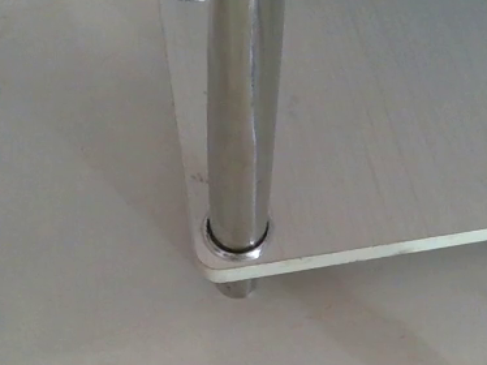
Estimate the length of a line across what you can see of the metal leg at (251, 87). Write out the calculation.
Actual span ≈ 2.0 cm
Endpoints: (209, 86), (278, 89)
Apparent span = sqrt((278 - 209)^2 + (89 - 86)^2) = 69 px
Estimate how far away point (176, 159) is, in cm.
31.8
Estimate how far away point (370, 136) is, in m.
0.253
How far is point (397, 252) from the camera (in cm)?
23.9
